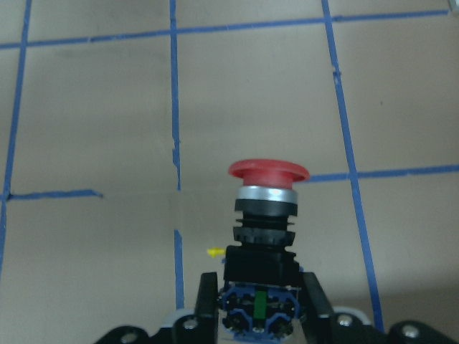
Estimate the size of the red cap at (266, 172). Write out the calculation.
Physical size ≈ 3.6 cm
Endpoints: (229, 169), (309, 177)
Apparent size = √((309 − 229)² + (177 − 169)²) = 80 px
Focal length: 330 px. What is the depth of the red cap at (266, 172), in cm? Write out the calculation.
Distance from the camera = focal length × physical size ÷ apparent size = 330 × 3.6 ÷ 80 = 14.8 cm
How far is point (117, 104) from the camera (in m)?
0.49
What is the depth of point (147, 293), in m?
0.42
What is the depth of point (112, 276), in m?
0.43
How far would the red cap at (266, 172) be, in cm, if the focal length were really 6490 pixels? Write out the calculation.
Distance from the camera = focal length × physical size ÷ apparent size = 6490 × 3.6 ÷ 80 = 292.1 cm
